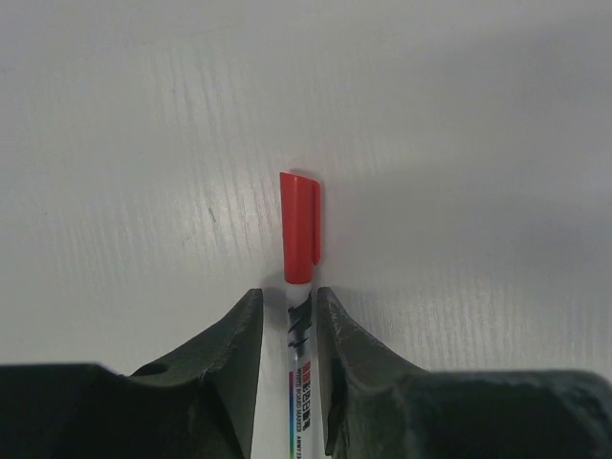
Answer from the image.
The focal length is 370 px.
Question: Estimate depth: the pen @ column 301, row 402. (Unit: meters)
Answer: Its depth is about 0.151 m.

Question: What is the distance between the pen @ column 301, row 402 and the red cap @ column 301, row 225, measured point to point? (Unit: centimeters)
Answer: I'd say 7.3 cm.

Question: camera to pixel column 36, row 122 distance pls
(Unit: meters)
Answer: 0.151 m.

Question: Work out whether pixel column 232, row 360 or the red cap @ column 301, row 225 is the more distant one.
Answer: The red cap @ column 301, row 225 is further.

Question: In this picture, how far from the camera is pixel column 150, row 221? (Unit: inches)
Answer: Estimated at 6.0 in.

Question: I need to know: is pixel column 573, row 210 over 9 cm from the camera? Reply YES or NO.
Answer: YES

